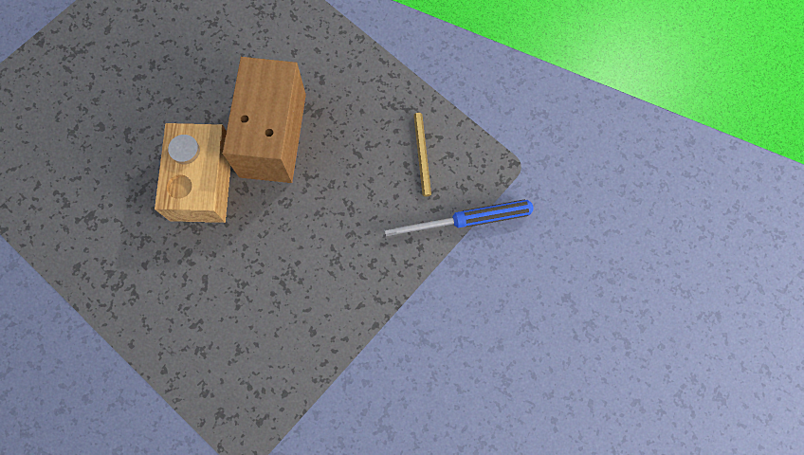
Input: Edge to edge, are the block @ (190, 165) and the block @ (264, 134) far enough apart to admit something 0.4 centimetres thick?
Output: Yes.
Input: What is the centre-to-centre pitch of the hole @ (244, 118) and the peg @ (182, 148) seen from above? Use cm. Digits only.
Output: 5.6
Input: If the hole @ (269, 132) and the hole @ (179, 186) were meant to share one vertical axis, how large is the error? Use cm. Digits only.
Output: 8.5
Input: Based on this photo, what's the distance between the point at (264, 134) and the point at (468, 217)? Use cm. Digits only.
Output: 18.4
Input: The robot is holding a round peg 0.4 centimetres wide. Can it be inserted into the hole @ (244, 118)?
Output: Yes.
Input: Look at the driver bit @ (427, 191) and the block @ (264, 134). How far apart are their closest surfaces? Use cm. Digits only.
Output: 10.1
